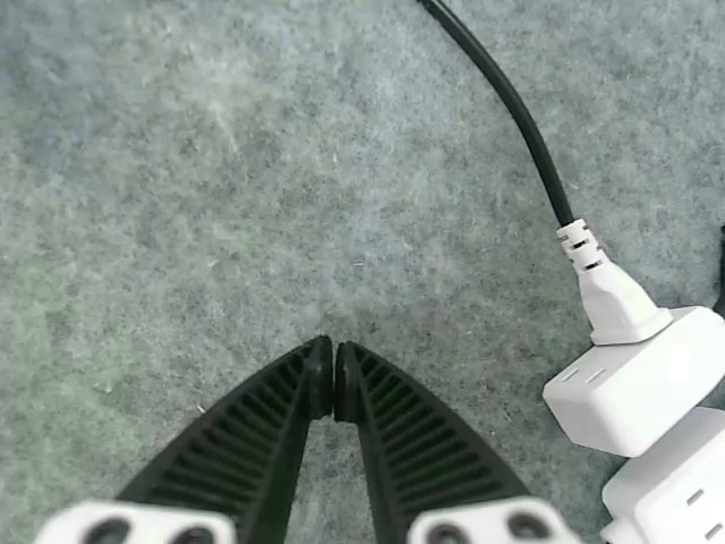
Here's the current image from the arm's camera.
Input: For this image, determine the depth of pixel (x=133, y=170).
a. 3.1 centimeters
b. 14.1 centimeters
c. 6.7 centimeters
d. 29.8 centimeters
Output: b.
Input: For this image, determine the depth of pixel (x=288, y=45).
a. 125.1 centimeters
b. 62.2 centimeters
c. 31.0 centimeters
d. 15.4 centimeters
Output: d.
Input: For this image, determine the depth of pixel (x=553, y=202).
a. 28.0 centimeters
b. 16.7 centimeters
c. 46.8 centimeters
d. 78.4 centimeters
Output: b.
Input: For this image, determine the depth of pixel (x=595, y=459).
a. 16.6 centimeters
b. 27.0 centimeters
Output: a.
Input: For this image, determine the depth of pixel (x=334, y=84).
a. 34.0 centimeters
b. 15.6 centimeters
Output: b.
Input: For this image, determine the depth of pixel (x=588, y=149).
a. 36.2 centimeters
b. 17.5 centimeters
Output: b.
